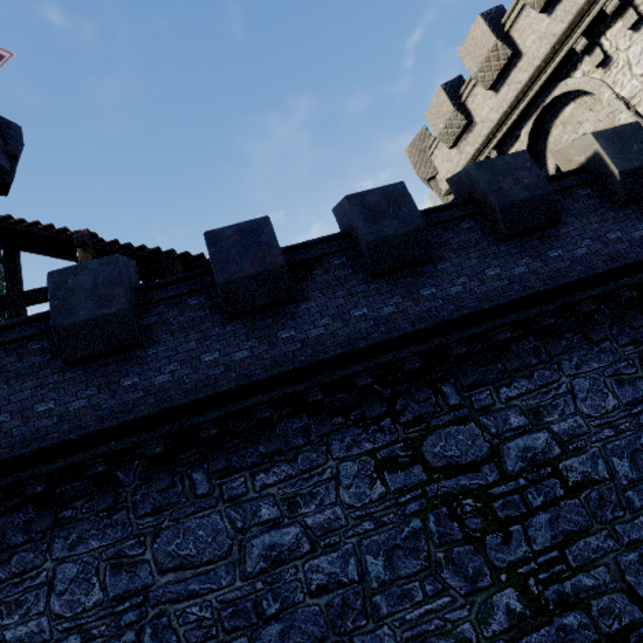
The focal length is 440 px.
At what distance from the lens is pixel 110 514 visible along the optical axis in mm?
7687

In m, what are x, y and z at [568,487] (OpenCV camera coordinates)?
(4.52, 3.02, 8.36)

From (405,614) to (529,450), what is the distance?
365 cm

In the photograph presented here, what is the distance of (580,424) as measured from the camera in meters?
8.77

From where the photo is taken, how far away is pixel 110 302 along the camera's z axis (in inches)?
312

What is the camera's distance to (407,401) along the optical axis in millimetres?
8708

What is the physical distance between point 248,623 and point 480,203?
918 cm

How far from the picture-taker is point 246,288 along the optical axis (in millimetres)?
8296

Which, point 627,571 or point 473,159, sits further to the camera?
point 473,159

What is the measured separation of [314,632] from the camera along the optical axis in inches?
289

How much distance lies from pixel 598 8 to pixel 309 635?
14.9 meters

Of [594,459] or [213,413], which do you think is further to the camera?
[594,459]

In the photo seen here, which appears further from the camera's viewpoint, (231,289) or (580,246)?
(580,246)

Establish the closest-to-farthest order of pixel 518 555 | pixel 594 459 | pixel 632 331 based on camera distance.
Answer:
1. pixel 518 555
2. pixel 594 459
3. pixel 632 331

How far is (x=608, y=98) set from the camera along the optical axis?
1127 centimetres

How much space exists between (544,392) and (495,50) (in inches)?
414

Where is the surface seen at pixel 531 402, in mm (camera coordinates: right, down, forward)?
(4113, 1564, 8856)

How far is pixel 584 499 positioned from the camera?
8.31m

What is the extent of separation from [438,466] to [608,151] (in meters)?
7.95

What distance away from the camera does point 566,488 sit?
27.4 ft

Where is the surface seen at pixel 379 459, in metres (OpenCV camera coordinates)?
(1.05, 2.54, 8.29)

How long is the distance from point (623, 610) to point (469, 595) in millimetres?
2578

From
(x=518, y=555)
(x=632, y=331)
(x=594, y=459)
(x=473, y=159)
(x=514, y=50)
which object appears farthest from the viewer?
(x=473, y=159)
